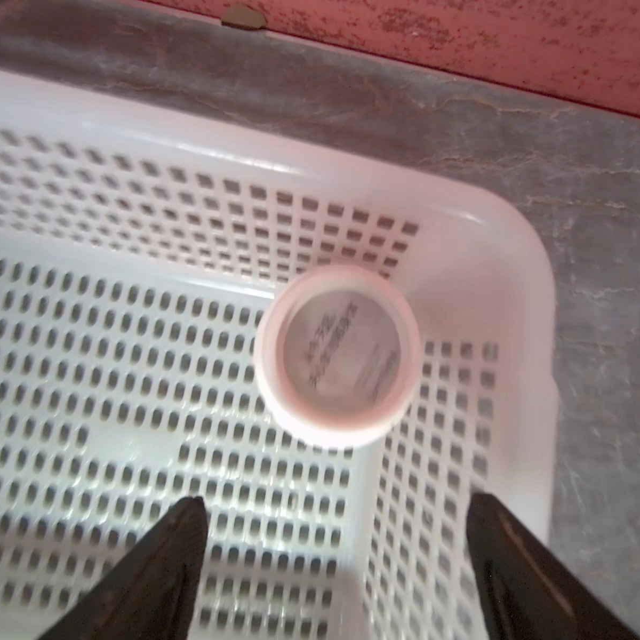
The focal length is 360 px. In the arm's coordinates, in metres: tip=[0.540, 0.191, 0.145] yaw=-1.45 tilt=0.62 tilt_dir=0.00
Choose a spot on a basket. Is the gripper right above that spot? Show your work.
Basket: at (69, 238)
Where the gripper would land: (315, 436)
Error right in the image ≈ -0.140 m
Error up in the image ≈ 0.104 m
Image right, in the arm's axes = (cos(yaw), sin(yaw)) = (cos(-1.45), sin(-1.45)) = (0.121, -0.993)
Image up, in the arm's axes = (-sin(yaw), cos(yaw)) = (0.993, 0.121)
Move = error right × image right + error up × image up = -0.140 × (0.121, -0.993) + 0.104 × (0.993, 0.121) = (0.086, 0.152) m
New position = tip + move = (0.540, 0.191) + (0.086, 0.152) = (0.626, 0.343) m
Distance to move = √(0.086² + 0.152²) = 0.175 m
Lined up (within 0.02 m)? 0.175 ≥ 0.02, so no
